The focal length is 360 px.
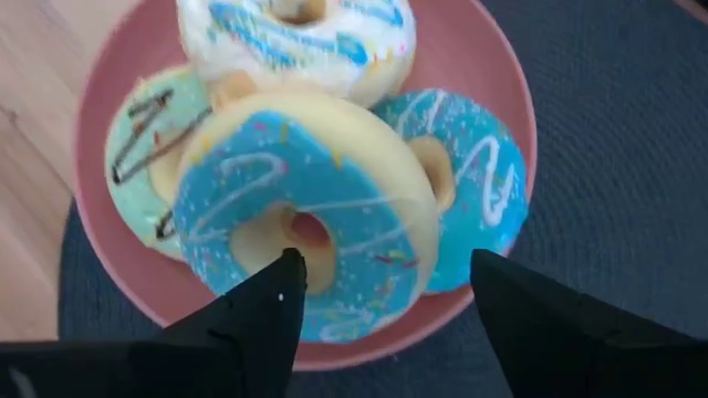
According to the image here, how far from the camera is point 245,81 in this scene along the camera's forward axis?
0.106 m

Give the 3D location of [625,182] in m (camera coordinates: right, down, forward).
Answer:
(0.132, -0.009, 0.174)

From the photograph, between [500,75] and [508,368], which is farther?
[500,75]

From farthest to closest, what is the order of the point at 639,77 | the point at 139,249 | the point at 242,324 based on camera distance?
the point at 639,77 → the point at 139,249 → the point at 242,324

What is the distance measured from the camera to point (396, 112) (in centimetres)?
13.3

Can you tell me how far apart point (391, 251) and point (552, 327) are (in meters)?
0.039

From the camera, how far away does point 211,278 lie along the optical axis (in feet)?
0.343

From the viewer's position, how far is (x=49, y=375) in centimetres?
3.6

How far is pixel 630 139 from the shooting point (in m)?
0.179

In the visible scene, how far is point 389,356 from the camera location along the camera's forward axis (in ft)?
0.515

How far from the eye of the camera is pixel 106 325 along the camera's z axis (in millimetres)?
159

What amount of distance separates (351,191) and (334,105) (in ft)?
0.071

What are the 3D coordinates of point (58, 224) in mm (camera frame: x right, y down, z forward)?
(-146, 12, 174)

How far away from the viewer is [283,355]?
0.273 feet

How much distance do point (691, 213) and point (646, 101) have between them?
0.060 metres

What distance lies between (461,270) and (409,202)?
0.154ft

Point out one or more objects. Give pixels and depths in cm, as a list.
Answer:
- pink plate (499, 76): 16.4 cm
- blue-iced donut (304, 221): 9.8 cm

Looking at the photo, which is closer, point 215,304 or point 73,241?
point 215,304
